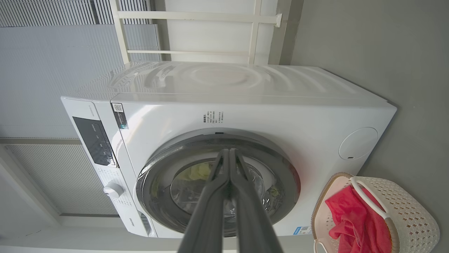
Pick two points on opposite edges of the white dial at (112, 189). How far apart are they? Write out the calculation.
Physical span ≈ 4.9 cm
Opposite edges: (107, 184), (119, 195)
Apparent span = √((119 − 107)² + (195 − 184)²) = 16 px
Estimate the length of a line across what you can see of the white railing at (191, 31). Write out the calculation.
Physical span ≈ 71.1 cm
Opposite edges: (116, 31), (257, 31)
Apparent span = 257 − 116 = 141 px
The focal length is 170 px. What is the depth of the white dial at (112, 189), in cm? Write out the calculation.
Depth = focal length × physical span ÷ apparent span = 170 × 4.9 ÷ 16 = 52.1 cm
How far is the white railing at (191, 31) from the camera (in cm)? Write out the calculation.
Depth = focal length × physical span ÷ apparent span = 170 × 71.1 ÷ 141 = 85.7 cm
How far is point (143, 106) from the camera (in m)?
0.353
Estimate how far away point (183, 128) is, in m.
0.382
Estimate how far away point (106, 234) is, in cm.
151.8
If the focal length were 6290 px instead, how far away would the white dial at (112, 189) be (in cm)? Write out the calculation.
Depth = focal length × physical span ÷ apparent span = 6290 × 4.9 ÷ 16 = 1926.3 cm
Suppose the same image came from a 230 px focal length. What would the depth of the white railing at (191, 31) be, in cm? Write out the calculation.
Depth = focal length × physical span ÷ apparent span = 230 × 71.1 ÷ 141 = 116.0 cm
